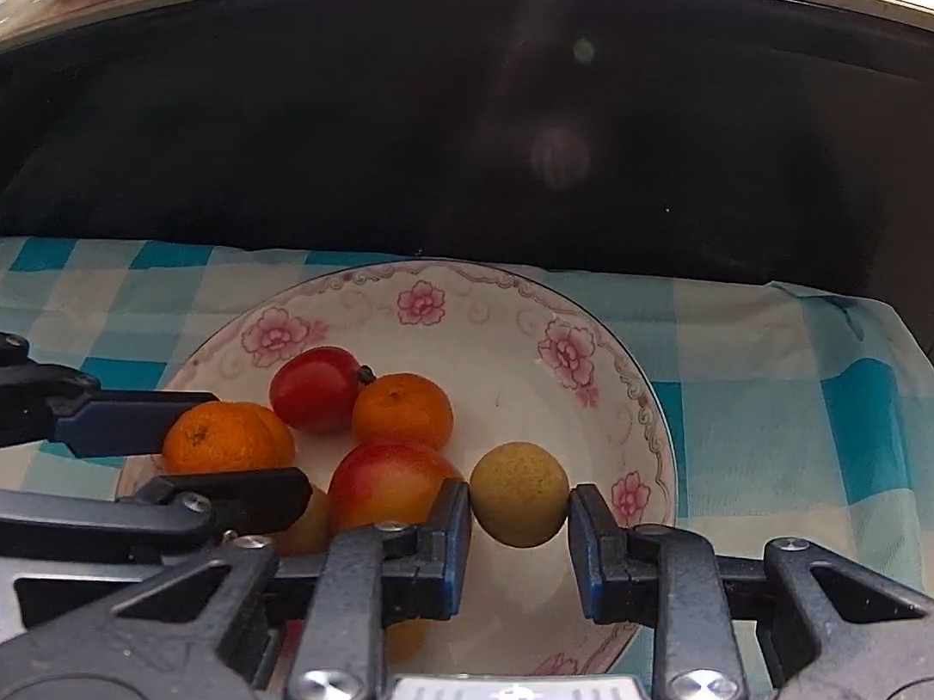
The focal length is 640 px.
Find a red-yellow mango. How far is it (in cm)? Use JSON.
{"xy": [389, 483], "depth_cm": 16.3}
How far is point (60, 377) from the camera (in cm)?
13.5
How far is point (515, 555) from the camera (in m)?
0.19
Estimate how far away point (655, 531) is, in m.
0.10
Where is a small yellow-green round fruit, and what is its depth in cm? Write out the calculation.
Location: (518, 494)
Opposite edges: (496, 446), (544, 542)
Size in the image = sqrt((544 - 496)^2 + (542 - 446)^2) = 107 px
Real size: about 2.4 cm
Distance from the camera = focal length * real size / size in the image = 640 * 2.4 / 107 = 14.4 cm
